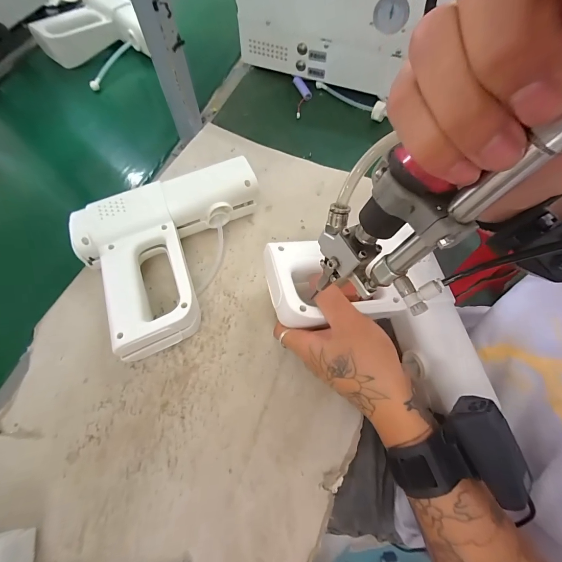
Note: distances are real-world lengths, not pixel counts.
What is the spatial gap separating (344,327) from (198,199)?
0.22 m

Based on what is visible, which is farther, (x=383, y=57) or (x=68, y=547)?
(x=383, y=57)

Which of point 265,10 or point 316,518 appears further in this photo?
point 265,10

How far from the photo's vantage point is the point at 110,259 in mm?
316

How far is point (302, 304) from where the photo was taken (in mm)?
270

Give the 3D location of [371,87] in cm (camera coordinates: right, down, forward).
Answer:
(14.5, -31.2, 48.5)

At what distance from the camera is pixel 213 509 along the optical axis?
10.70 inches

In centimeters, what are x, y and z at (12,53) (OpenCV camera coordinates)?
(-49.7, -42.1, 55.7)

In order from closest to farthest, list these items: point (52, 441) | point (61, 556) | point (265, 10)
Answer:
point (61, 556), point (52, 441), point (265, 10)

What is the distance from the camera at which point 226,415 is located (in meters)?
0.31

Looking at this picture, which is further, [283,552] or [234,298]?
[234,298]

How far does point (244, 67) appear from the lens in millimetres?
534

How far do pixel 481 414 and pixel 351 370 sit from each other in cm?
9.1

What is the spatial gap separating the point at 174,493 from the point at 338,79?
59.9 centimetres

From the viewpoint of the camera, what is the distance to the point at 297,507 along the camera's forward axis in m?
0.28

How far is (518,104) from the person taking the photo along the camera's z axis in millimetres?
92

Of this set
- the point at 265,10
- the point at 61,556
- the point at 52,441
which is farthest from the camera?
the point at 265,10

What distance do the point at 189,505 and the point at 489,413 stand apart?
0.855 ft

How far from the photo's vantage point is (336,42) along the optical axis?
0.45 m

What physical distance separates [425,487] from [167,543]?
0.22 m

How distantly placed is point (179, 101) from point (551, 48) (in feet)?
1.37

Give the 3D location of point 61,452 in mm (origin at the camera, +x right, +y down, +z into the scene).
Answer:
(-212, 166, 290)

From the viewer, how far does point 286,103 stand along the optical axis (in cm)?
50.2
